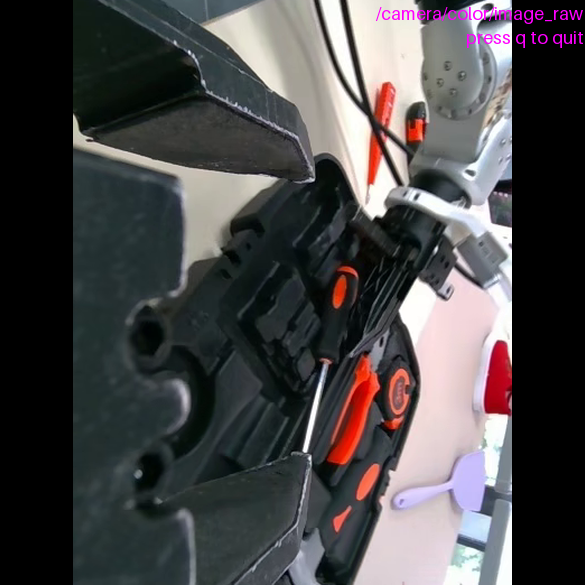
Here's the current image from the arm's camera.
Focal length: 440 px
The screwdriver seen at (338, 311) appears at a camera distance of 0.324 meters.
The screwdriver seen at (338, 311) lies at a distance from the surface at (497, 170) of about 0.149 meters.
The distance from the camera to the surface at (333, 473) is 0.329 meters.
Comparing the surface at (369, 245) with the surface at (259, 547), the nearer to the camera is the surface at (259, 547).
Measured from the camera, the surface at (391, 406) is 0.406 meters away.
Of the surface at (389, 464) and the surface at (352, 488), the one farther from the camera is the surface at (389, 464).
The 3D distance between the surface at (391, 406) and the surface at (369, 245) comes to 0.167 meters.
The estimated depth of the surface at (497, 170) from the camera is 0.300 meters.
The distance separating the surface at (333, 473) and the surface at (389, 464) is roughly 0.088 meters.
